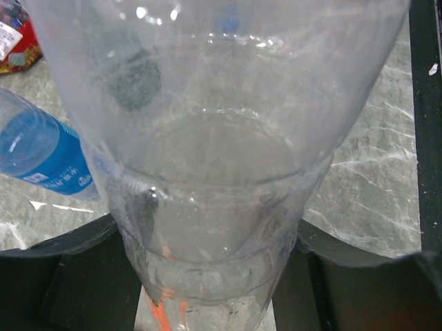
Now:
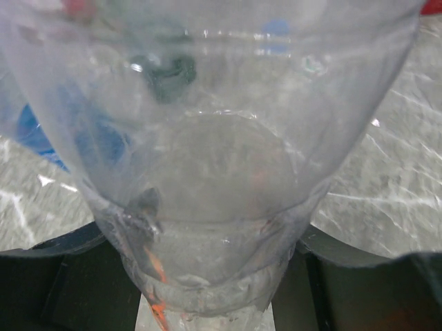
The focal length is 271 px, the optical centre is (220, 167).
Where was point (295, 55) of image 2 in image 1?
[251, 40]
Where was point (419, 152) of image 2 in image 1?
[382, 110]
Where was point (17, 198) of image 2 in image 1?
[14, 226]
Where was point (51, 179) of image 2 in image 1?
[43, 202]
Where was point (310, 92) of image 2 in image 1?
[270, 72]
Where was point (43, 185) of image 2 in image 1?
[36, 209]
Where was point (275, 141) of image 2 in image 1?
[244, 125]
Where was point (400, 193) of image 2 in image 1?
[370, 152]
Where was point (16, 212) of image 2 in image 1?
[15, 239]
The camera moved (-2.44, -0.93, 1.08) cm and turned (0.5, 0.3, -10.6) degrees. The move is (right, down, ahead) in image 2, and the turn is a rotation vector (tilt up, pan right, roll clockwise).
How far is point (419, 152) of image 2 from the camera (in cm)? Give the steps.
Match in image 1: (382, 110)
Lens distortion: small
Corrected for the turn = (382, 110) rotated by (-0.5, -0.3, 10.6) degrees = (387, 143)
Shift in x = 387 − 419 = -32 px
Pixels from centre = 387 − 220 = 167 px
Depth = (focal length × move right − pixels from centre × move ahead) ÷ shift = (271 × (-2.44) − 167 × 1.08) ÷ (-32) = (-661.24 − 180.36) ÷ (-32) = -841.6 ÷ (-32) = 26.3 cm
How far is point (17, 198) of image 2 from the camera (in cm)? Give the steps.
Match in image 1: (14, 226)
Lens distortion: small
Corrected for the turn = (14, 226) rotated by (-0.5, -0.3, 10.6) degrees = (4, 189)
Shift in x = 4 − 17 = -13 px
Pixels from centre = 4 − 220 = -216 px
Depth = (focal length × move right − pixels from centre × move ahead) ÷ shift = (271 × (-2.44) − (-216) × 1.08) ÷ (-13) = (-661.24 − (-233.28)) ÷ (-13) = -427.96 ÷ (-13) = 32.9 cm
